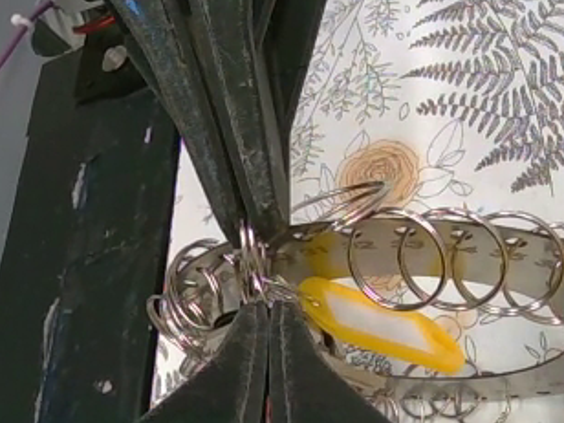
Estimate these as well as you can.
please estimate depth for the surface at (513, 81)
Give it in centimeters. 31.5 centimeters
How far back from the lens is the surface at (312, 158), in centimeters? 34.9 centimeters
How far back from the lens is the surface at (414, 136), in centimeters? 32.7 centimeters
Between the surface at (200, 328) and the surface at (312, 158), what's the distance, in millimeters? 184 millimeters
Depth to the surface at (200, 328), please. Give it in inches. 6.9 inches
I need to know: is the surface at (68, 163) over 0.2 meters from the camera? yes
